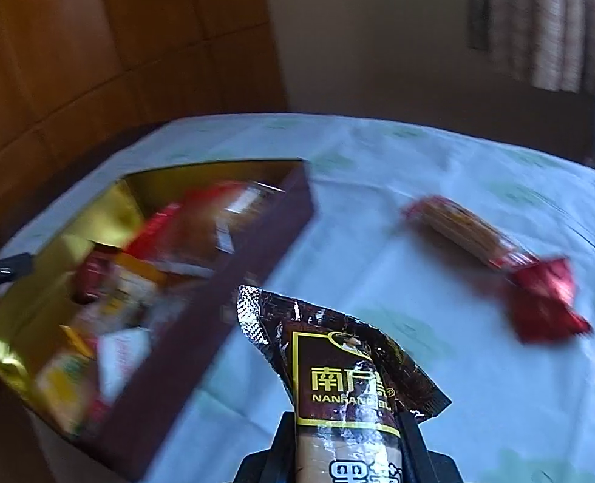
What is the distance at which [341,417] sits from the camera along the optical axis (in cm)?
8.9

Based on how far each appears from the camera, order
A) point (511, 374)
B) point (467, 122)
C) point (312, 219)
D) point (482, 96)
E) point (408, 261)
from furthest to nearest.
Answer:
point (467, 122)
point (482, 96)
point (312, 219)
point (408, 261)
point (511, 374)

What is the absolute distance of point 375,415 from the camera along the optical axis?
3.53 inches

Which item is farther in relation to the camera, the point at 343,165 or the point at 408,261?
the point at 343,165

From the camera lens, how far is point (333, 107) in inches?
66.55

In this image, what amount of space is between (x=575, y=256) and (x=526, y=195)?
0.094 meters

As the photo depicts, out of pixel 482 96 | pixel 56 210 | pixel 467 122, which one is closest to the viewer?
pixel 56 210

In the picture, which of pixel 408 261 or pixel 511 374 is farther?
pixel 408 261

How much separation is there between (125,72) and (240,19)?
60.1cm

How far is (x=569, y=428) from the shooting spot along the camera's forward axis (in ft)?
0.462

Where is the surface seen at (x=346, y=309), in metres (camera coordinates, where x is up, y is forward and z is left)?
(-0.045, 0.243, -0.032)

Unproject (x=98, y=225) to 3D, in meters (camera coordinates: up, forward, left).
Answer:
(0.031, 0.418, 0.247)

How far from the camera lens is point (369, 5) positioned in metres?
1.267

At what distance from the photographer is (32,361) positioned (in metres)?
0.284

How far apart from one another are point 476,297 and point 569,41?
3.105 feet

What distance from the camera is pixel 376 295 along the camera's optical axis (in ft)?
0.816

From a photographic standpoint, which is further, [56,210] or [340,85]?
[340,85]

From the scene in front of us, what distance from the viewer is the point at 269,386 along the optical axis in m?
0.205

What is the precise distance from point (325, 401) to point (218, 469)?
4.63 inches

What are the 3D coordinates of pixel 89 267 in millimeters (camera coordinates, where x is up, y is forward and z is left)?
(-14, 306, 192)

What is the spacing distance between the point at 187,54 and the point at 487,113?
1182 mm

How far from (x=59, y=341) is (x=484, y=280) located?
0.369 meters

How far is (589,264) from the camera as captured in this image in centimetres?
23.0
